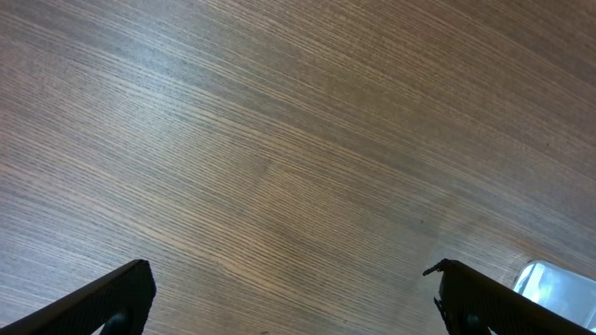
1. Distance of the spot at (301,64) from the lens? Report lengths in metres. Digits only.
0.24
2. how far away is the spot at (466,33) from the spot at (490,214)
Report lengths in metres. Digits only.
0.16
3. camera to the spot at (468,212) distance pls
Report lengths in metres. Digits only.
0.27
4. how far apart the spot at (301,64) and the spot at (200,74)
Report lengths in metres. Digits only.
0.08
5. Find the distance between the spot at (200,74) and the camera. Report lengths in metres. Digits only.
0.23
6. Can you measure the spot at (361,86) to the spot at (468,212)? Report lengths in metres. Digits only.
0.15
